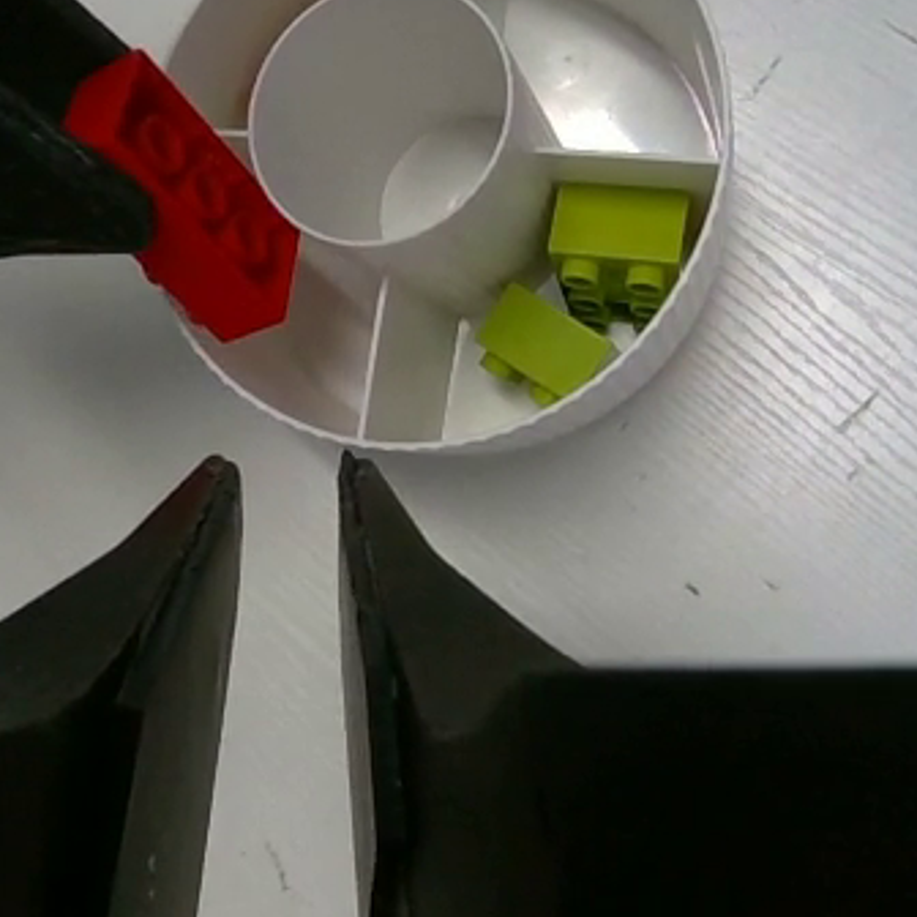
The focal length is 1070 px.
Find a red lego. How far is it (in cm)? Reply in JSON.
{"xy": [219, 255], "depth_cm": 24.4}
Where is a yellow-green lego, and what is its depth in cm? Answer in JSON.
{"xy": [536, 347], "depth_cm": 27.7}
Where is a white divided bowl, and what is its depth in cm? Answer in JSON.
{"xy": [416, 115], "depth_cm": 30.9}
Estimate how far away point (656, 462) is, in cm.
32.0
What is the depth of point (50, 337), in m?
0.404
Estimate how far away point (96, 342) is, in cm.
39.6
